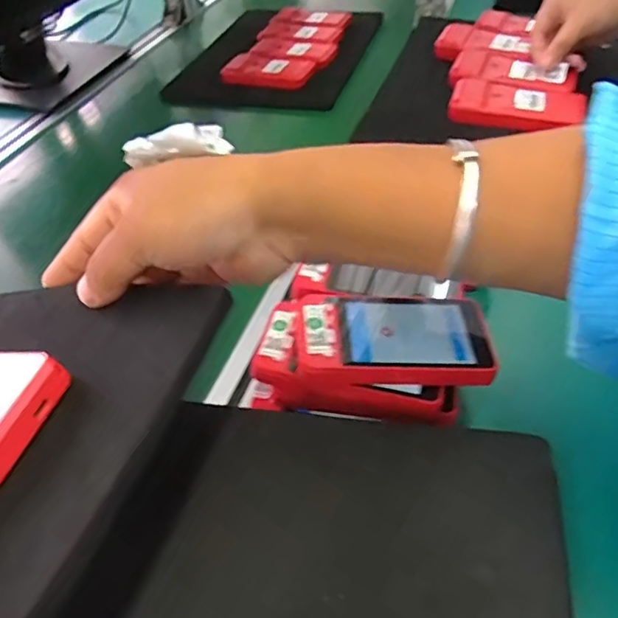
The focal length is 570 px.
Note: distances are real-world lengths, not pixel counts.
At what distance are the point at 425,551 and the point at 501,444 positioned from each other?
7.4cm

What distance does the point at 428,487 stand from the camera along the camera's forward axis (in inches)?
11.76

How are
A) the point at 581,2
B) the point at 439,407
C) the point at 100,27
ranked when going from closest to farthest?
the point at 439,407, the point at 581,2, the point at 100,27

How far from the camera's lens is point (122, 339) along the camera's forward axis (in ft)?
0.867

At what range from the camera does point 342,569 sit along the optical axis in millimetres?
283

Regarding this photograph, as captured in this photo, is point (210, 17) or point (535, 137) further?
point (210, 17)

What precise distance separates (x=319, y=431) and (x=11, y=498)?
0.519 ft

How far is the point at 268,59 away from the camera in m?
0.817

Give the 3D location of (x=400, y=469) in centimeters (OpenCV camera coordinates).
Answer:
(4.9, 8.5, 30.6)

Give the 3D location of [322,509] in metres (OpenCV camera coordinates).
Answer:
(0.007, 0.105, 0.302)

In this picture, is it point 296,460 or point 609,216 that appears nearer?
point 609,216

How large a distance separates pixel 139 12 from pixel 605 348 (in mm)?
1087

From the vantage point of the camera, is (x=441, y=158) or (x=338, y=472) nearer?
(x=441, y=158)

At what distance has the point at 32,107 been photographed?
31.46 inches

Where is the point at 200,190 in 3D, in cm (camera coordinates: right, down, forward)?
(-4.7, -5.1, 24.9)

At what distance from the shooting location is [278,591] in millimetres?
277

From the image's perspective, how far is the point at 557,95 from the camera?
21.91 inches

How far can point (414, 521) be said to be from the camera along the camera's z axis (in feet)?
0.960

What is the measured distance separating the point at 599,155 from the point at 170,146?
185 millimetres

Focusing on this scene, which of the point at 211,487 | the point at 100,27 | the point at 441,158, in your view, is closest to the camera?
the point at 441,158

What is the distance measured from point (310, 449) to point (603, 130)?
0.208m

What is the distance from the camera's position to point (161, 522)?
28.7 cm

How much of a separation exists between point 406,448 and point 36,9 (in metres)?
1.075
